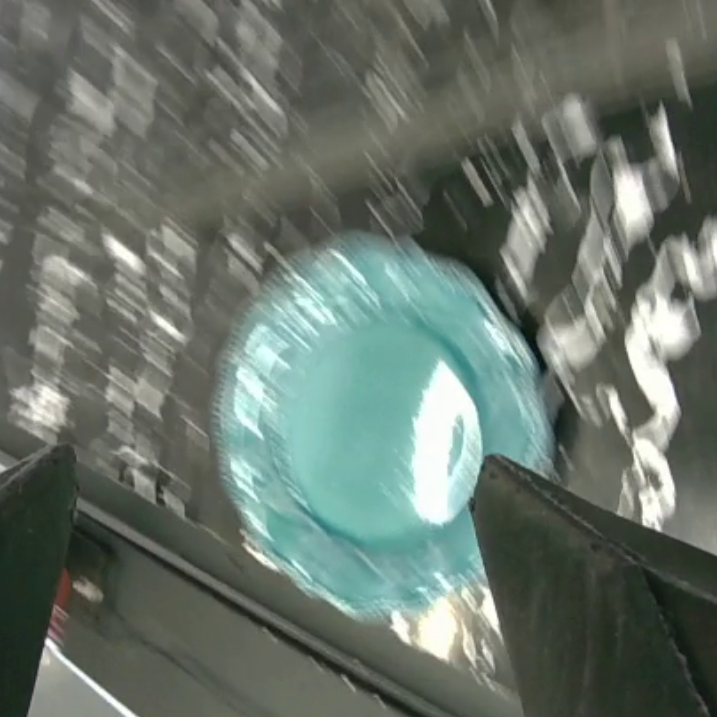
The arm's lateral step to align the jaws with the teal plate at (377,425) is 0.060 meters right.
Only counting the approach direction, the teal plate at (377,425) is forward of the fingertip plane by 0.154 meters.
